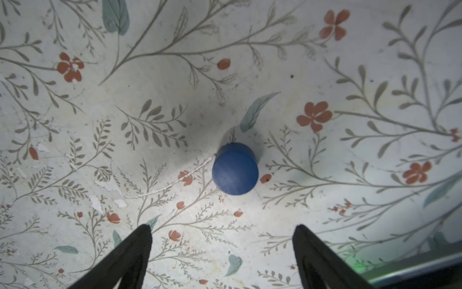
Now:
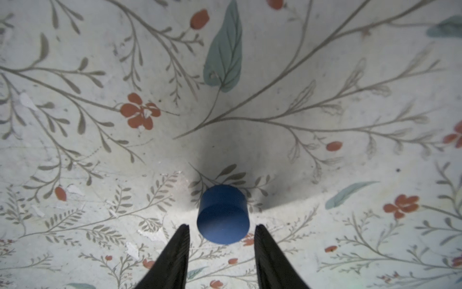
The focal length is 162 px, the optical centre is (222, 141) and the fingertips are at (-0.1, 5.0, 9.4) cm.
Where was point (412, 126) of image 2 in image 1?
[284, 28]
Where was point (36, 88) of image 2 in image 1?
[2, 64]
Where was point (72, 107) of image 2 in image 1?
[27, 74]
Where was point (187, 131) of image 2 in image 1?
[106, 76]
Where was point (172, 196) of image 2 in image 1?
[111, 141]
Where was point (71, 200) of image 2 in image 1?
[41, 158]
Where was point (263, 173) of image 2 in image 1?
[175, 103]
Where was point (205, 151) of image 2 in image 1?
[124, 92]
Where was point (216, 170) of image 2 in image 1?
[137, 108]
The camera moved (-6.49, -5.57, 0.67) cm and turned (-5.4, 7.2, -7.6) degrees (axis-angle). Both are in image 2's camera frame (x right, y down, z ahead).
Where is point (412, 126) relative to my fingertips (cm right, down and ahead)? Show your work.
Match in image 1: (284, 28)
Lens distortion: small
Corrected for the turn = (284, 28) rotated by (5.4, -7.2, 7.6) degrees = (281, 18)
Parallax in x = 281 - 412 = -131 px
Pixels from centre = 281 - 222 = 59 px
Depth = (focal length * move right - pixels from centre * move ahead) / parallax = (162 * (-6.49) - 59 * 0.67) / (-131) = (-1051.38 - 39.53) / (-131) = -1090.91 / (-131) = 8.3 cm
Right of the camera = (x - centre x) * depth / focal length = (412 - 222) * 8.3 / 162 = 9.7 cm
Down from the camera = (y - centre y) * depth / focal length = (126 - 141) * 8.3 / 162 = -0.8 cm
Offset = (right, down, depth) - fingertips = (9.7, -0.8, 8.3) - (-0.1, 5.0, 9.4) = (9.8, -5.8, -1.1) cm
Between the fingers? no
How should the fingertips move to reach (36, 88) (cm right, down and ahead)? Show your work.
Match in image 1: (2, 64)
Lens distortion: small
Corrected for the turn = (2, 64) rotated by (5.4, -7.2, 7.6) degrees = (-70, -15)
Parallax in x = -70 - 36 = -106 px
Pixels from centre = -70 - 222 = -292 px
Depth = (focal length * move right - pixels from centre * move ahead) / parallax = (162 * (-6.49) - (-292) * 0.67) / (-106) = (-1051.38 - (-195.64)) / (-106) = -855.74 / (-106) = 8.1 cm
Right of the camera = (x - centre x) * depth / focal length = (36 - 222) * 8.1 / 162 = -9.3 cm
Down from the camera = (y - centre y) * depth / focal length = (88 - 141) * 8.1 / 162 = -2.6 cm
Offset = (right, down, depth) - fingertips = (-9.3, -2.6, 8.1) - (-0.1, 5.0, 9.4) = (-9.2, -7.6, -1.3) cm
Between the fingers? no
